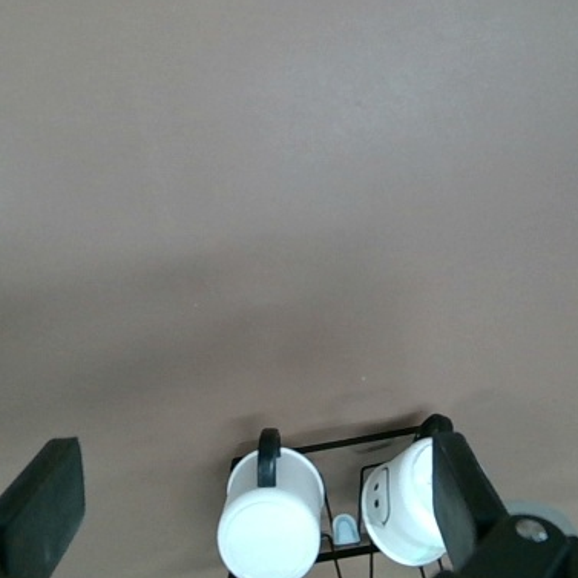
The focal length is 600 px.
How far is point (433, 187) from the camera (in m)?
0.61
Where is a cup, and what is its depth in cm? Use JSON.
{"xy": [269, 537], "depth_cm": 50.4}
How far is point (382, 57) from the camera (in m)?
0.59
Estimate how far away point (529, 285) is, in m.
0.62
